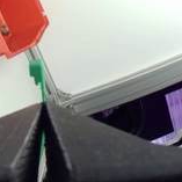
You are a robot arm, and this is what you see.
Where along the depth axis is the red box located at 13,23, counting from the camera?
Somewhere near 69.8 cm.
Estimate the camera's range to pixel 56,110.
The camera is 9.5 cm from pixel 56,110.
Estimate the camera's range to pixel 86,85.
I'd estimate 91.5 cm.
how far is the red box located at 13,23 from pixel 128,51 in real life
Around 38.5 cm, point to point.
